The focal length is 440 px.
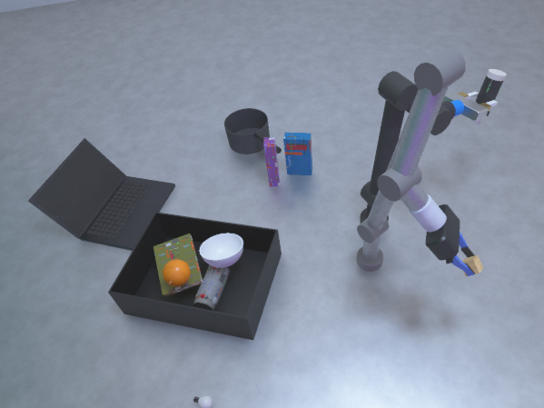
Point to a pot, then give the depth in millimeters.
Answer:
(246,125), 1830 millimeters

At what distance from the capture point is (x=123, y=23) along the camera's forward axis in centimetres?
266.7

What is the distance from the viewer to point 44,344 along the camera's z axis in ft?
4.094

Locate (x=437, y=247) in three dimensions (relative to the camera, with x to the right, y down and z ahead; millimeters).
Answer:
(339, 89, 882)

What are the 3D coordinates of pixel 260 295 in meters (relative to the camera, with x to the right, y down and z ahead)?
(-0.032, 0.252, 1.192)

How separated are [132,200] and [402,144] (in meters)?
1.081

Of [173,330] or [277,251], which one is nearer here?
[173,330]

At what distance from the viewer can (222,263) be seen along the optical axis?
4.017ft

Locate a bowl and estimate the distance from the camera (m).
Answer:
[222,250], 1.324 m

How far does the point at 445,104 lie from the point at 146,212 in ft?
3.352

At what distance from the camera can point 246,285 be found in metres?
1.305

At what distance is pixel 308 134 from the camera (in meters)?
1.512

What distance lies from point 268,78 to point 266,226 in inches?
35.97

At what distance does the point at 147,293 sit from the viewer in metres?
1.325

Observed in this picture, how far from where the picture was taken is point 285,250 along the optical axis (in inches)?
54.51

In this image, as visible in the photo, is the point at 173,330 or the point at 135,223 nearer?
the point at 173,330

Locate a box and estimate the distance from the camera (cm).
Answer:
[272, 161], 150.4 cm

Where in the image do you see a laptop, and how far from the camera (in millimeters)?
[100, 199], 1594 millimeters

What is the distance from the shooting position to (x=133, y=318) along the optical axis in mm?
1274

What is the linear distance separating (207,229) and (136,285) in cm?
27.0
